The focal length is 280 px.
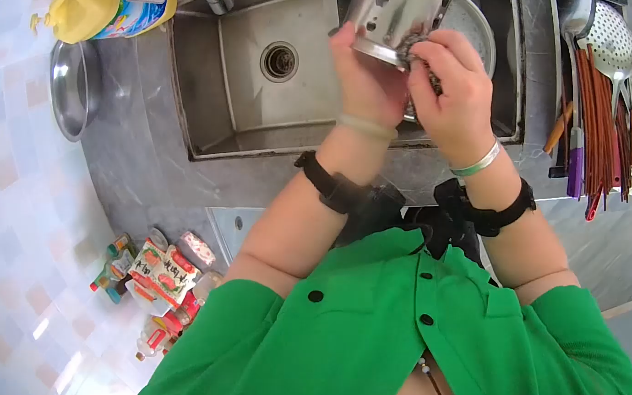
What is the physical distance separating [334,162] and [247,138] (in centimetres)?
57.4

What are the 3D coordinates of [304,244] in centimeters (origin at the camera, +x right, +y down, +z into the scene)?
(-1.3, 5.0, 30.1)

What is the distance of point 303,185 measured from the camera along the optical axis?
0.30 metres

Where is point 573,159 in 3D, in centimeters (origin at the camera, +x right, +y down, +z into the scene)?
(41.3, -5.3, 31.1)

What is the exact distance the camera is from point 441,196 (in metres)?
0.31

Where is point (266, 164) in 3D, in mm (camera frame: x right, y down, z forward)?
(-105, -67, 582)

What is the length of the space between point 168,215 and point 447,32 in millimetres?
810

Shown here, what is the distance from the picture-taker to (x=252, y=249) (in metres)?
0.32

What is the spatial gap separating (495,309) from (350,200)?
0.18 meters

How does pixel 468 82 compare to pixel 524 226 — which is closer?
pixel 468 82

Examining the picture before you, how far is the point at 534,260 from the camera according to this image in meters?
0.24

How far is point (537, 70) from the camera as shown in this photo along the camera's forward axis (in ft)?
1.10

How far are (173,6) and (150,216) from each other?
61.2 cm

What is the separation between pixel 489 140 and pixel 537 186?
1.151 feet

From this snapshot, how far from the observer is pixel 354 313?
8.05 inches

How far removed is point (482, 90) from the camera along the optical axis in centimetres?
18.4

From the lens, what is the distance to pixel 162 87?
568mm

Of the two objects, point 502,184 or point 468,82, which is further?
point 502,184

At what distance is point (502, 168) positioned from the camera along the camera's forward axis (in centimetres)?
23.4

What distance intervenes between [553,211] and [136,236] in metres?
2.03
